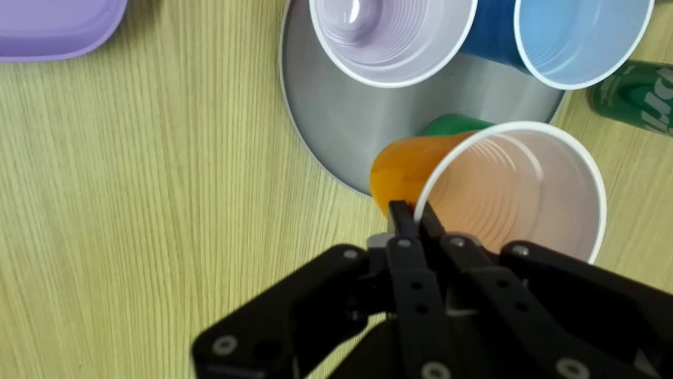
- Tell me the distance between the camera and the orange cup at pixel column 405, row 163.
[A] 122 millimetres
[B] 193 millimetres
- B
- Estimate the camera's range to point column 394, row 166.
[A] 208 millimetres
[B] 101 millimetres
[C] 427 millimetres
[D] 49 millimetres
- A
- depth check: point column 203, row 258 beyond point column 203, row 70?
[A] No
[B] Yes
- B
